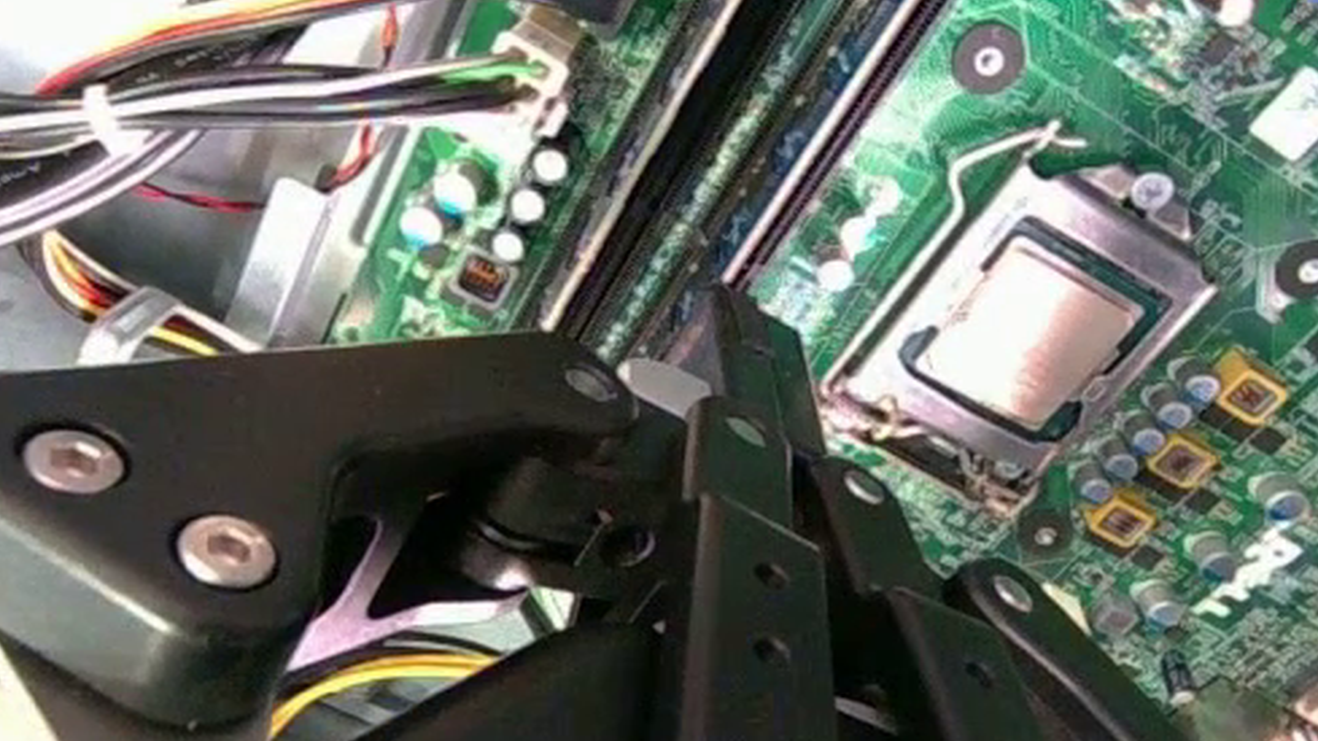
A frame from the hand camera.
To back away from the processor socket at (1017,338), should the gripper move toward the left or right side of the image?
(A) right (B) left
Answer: (B)
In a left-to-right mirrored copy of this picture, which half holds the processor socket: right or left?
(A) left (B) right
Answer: (A)
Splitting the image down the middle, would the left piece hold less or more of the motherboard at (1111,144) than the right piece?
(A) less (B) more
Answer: (A)
